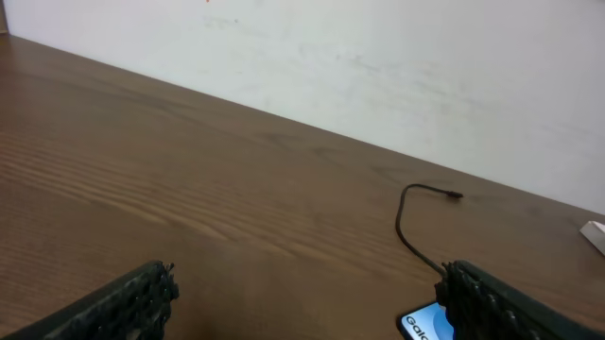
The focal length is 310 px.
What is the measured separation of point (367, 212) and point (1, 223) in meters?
0.385

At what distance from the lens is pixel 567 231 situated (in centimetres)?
56.5

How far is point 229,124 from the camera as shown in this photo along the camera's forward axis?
527mm

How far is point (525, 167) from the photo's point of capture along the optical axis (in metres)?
0.645

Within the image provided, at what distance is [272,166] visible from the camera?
456mm

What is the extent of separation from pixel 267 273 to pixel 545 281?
0.389m

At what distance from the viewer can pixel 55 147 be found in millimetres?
356

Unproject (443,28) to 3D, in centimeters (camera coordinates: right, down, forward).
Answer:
(23.5, -24.1, 51.6)

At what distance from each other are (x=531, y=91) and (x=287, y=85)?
1.486ft

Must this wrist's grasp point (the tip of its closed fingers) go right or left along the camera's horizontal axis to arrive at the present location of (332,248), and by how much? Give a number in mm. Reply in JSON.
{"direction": "right", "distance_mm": 32}

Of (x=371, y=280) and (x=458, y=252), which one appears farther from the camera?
(x=458, y=252)

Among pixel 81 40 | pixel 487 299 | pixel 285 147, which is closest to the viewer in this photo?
pixel 487 299

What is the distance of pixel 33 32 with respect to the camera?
1.826 ft

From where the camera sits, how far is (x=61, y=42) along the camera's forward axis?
0.563 metres

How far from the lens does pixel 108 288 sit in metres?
0.073

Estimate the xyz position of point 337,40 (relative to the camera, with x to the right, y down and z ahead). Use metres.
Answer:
(0.056, -0.228, 0.534)

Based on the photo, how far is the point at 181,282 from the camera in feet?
0.863

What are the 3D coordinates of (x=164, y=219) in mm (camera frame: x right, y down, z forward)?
(-145, 51, 315)

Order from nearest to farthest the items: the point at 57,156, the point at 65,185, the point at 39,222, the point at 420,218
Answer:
the point at 39,222, the point at 65,185, the point at 57,156, the point at 420,218

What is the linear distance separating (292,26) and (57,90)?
1.253ft

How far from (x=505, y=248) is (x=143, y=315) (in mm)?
509

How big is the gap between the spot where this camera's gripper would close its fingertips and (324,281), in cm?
22.9

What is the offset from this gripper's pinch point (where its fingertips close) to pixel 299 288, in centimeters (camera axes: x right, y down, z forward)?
(-0.5, 7.9, 19.9)

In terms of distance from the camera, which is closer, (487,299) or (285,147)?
(487,299)

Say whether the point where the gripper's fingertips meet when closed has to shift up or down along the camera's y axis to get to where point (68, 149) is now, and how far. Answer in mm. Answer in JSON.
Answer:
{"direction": "up", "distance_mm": 58}

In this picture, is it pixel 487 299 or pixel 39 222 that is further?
pixel 39 222

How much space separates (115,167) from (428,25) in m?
0.518
